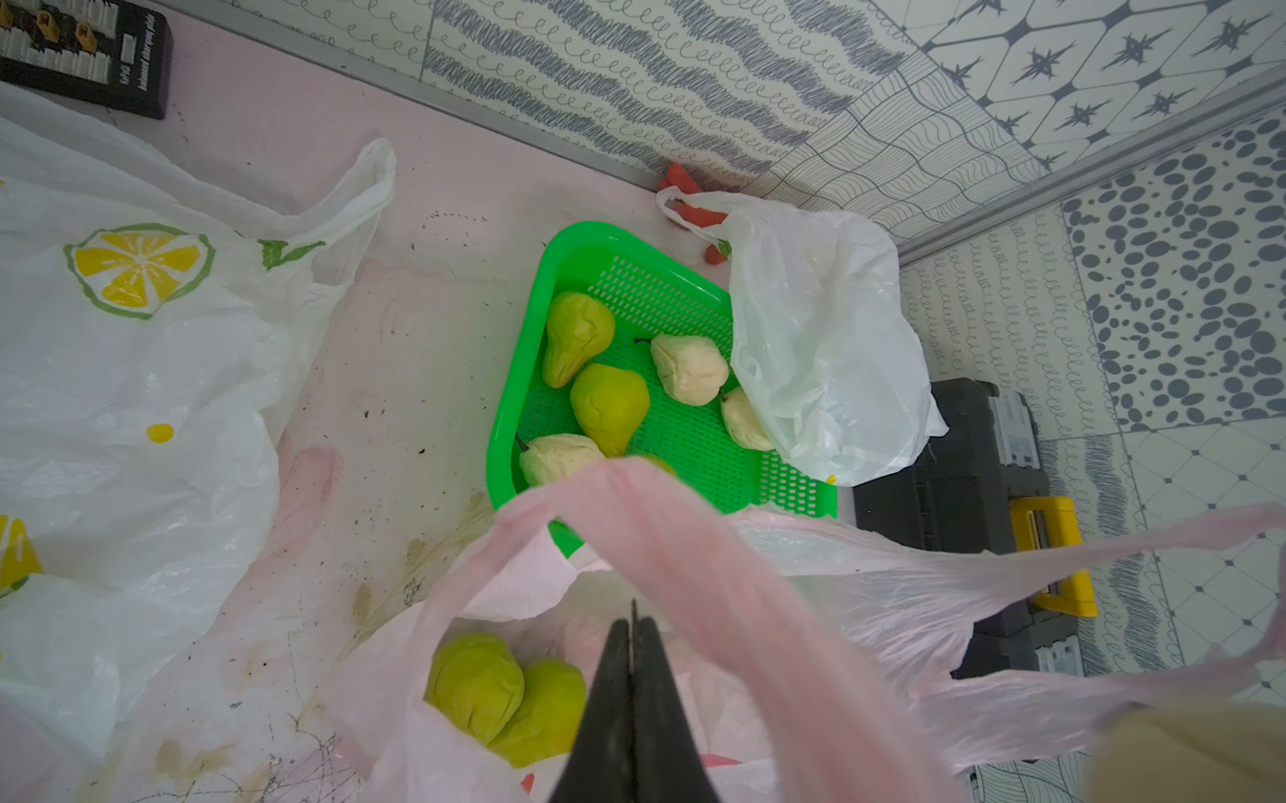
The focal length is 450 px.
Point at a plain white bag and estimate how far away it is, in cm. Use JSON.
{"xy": [822, 347], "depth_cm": 47.4}
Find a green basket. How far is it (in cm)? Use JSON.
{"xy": [530, 334], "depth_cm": 33.9}
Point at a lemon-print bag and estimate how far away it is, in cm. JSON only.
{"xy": [138, 347], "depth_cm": 24.5}
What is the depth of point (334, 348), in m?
0.349
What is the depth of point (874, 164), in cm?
60.7
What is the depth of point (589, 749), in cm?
6.4
